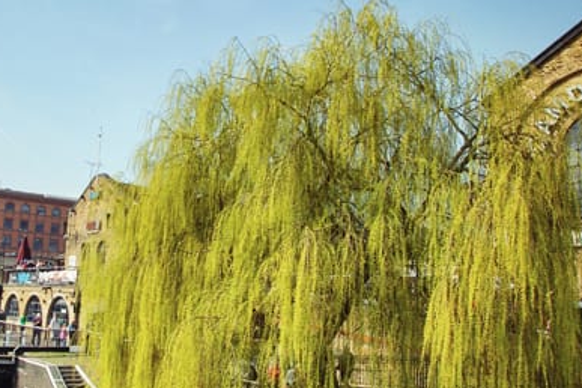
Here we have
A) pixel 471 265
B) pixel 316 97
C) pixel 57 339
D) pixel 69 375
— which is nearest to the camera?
pixel 471 265

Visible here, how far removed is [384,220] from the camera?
38.4ft

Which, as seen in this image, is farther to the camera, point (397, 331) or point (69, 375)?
point (69, 375)

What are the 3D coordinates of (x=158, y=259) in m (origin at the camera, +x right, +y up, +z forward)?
(-2.75, -1.36, 13.58)

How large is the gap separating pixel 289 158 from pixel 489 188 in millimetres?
3168

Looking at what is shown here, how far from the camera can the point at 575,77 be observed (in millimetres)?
22681

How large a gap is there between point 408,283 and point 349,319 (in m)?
1.17

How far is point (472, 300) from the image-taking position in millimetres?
10504

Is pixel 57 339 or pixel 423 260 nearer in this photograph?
pixel 423 260

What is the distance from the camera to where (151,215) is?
13.7 meters

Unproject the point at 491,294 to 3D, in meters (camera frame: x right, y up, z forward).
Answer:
(2.80, -1.46, 10.58)

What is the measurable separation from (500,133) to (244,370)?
19.9 ft

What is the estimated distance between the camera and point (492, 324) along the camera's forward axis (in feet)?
34.9

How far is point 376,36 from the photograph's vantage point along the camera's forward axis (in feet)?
42.2

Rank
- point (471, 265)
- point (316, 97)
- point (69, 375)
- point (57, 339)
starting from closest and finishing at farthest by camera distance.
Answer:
point (471, 265) → point (316, 97) → point (69, 375) → point (57, 339)

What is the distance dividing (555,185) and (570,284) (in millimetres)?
1504

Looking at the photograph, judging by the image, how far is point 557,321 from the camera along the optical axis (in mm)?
10803

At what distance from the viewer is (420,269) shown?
1171 cm

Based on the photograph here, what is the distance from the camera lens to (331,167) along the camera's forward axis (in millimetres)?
12281

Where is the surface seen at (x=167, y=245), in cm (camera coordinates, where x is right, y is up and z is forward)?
(-256, -107, 1356)

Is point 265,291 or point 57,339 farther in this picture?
point 57,339

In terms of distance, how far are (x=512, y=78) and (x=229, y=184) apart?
5.25 metres

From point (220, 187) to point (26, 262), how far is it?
135 feet
